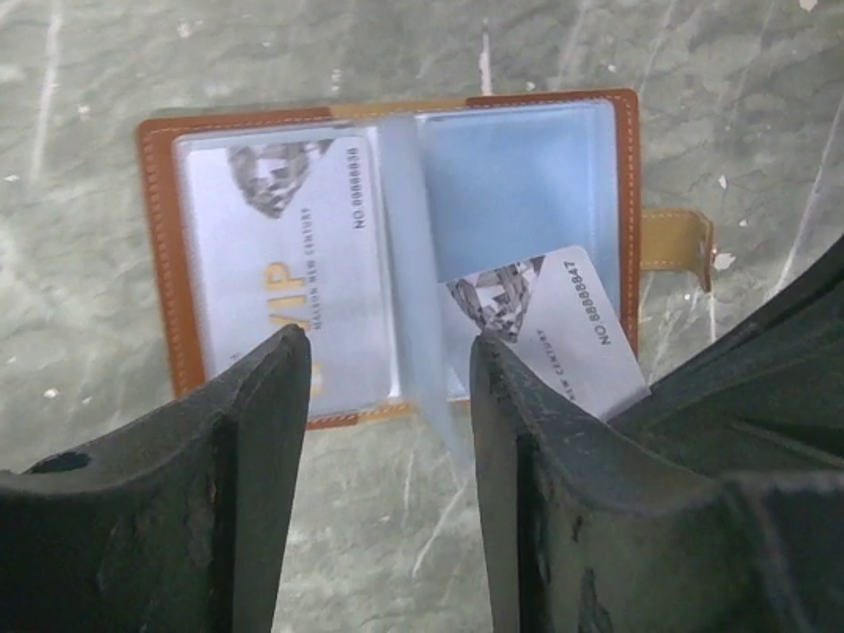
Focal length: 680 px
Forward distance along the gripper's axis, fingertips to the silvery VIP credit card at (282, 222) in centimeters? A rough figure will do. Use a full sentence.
The forward distance from the fingertips along the approach axis to the silvery VIP credit card at (282, 222) is 6 cm.

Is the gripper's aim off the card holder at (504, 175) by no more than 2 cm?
no

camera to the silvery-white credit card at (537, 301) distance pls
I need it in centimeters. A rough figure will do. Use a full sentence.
The silvery-white credit card at (537, 301) lies at roughly 18 cm from the camera.

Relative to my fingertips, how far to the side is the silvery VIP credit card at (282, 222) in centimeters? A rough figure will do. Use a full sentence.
I need to move sideways to line up with the silvery VIP credit card at (282, 222), and the move is 4 cm to the left.

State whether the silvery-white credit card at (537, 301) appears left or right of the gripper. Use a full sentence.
The silvery-white credit card at (537, 301) is positioned to the gripper's right.

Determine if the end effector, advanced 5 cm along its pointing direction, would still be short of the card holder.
yes

